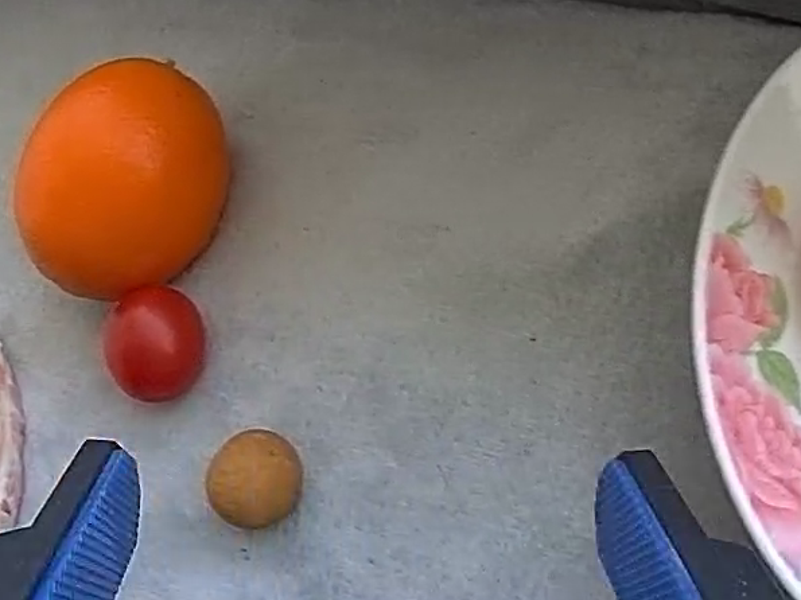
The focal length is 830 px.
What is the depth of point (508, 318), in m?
0.21
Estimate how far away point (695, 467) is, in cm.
18.0
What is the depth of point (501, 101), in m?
0.24
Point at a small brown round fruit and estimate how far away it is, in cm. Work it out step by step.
Position in the image: (255, 475)
Edge pixels: (253, 429), (253, 529)
Apparent size = 529 - 429 = 100 px
Real size ≈ 2.6 cm
Distance from the camera = focal length * real size / apparent size = 830 * 2.6 / 100 = 21.6 cm
